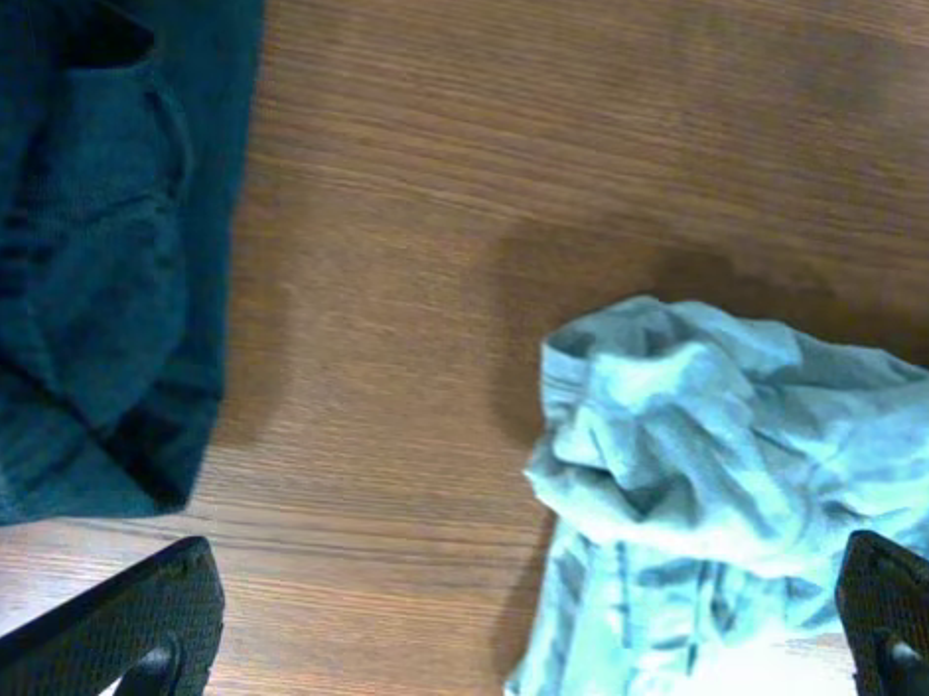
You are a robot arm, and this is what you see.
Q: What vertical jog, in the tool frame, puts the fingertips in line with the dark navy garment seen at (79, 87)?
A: Shift 2.3 inches up.
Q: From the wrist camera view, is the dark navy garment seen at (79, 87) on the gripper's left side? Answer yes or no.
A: Yes.
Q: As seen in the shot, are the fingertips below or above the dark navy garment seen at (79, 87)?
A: In the shot, the fingertips are below the dark navy garment seen at (79, 87).
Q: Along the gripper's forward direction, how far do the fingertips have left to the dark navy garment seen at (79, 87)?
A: About 5.2 inches along the axis.
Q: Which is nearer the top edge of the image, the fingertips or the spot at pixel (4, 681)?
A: The fingertips are closer to the top edge than the spot at pixel (4, 681).
